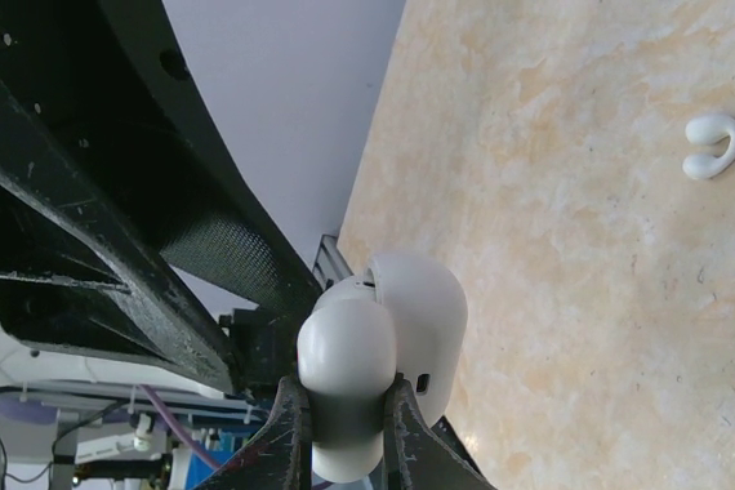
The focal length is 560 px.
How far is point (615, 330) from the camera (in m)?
0.29
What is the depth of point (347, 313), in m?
0.12
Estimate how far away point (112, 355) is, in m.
0.15
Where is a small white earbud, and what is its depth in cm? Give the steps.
Location: (711, 128)
Endpoints: (710, 177), (717, 113)
Apparent size = √((717 - 710)² + (177 - 113)²) = 64 px
Real size ≈ 2.8 cm
Depth = focal length × real size / apparent size = 560 × 2.8 / 64 = 24.5 cm
